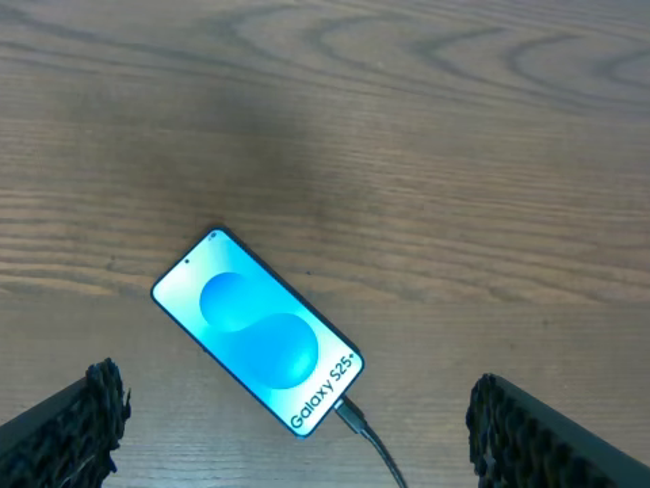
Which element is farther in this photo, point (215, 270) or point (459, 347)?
point (459, 347)

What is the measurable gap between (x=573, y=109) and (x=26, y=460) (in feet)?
1.70

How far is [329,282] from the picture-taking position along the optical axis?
353 millimetres

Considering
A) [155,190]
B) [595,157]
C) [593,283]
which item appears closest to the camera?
[155,190]

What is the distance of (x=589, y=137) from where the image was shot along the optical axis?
44.8cm

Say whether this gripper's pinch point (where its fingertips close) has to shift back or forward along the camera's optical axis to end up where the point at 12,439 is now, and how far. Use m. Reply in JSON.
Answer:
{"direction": "back", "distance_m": 0.032}

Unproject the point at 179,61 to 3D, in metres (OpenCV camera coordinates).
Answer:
(-0.130, -0.163, 0.384)

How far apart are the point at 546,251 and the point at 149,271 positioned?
0.34m

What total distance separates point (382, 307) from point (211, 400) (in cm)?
14.8

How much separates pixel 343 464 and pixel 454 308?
15.0 centimetres

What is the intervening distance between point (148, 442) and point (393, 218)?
255 mm

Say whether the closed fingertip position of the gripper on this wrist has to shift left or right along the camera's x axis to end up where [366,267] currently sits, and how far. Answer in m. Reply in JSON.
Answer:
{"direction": "right", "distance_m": 0.040}

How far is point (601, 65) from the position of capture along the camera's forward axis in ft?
1.57

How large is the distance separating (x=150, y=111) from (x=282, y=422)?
27.2 centimetres

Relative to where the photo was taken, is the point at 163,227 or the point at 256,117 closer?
the point at 163,227

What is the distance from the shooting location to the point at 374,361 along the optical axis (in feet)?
1.12

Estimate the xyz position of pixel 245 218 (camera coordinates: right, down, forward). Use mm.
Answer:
(-65, -20, 355)

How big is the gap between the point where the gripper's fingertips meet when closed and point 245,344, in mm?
233

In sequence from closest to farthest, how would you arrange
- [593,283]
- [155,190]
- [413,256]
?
1. [155,190]
2. [413,256]
3. [593,283]

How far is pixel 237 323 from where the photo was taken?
321 mm

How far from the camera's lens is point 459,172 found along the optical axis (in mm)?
407

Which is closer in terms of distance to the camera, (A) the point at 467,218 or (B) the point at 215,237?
(B) the point at 215,237

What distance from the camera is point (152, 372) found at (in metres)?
0.31

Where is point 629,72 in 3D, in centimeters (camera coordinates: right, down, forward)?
(32.2, -18.2, 48.4)

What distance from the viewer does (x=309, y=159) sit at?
38.2 centimetres

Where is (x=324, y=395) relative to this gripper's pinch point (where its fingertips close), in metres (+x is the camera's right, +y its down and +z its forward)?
(0.006, 0.076, 0.225)

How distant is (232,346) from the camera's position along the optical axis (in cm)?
31.7
